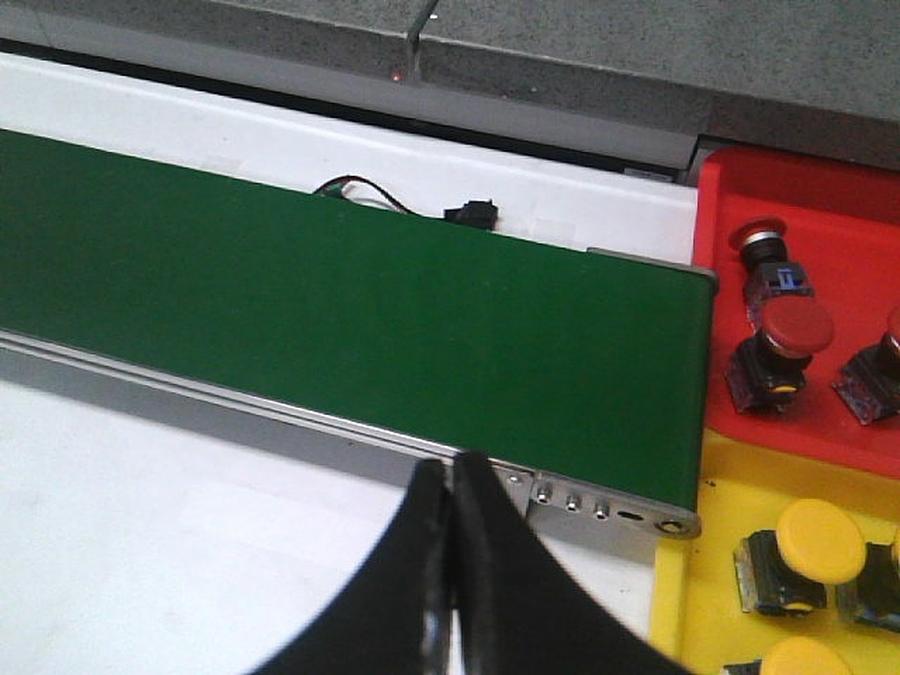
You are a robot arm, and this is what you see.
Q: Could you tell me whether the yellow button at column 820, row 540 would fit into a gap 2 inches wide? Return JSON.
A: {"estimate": true}
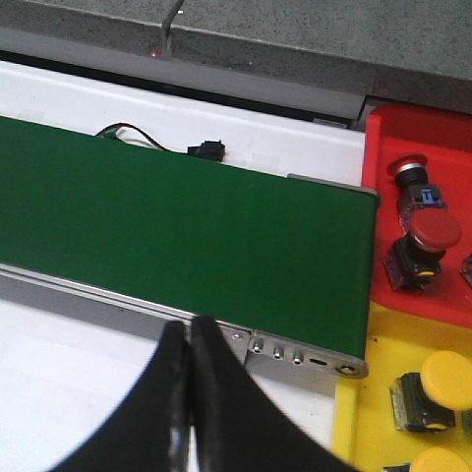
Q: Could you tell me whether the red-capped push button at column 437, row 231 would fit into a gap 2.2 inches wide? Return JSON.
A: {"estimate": true}
